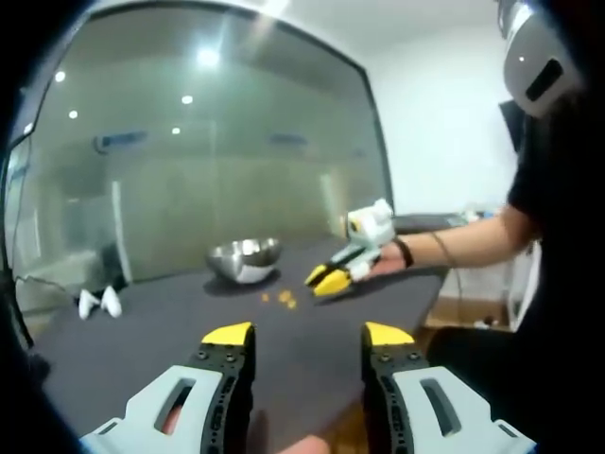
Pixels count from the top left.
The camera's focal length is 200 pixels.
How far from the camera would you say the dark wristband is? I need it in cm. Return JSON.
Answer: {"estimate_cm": 36.5}
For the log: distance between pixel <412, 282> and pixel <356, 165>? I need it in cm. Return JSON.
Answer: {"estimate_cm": 113.0}
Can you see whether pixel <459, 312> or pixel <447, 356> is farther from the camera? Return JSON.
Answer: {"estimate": "pixel <459, 312>"}
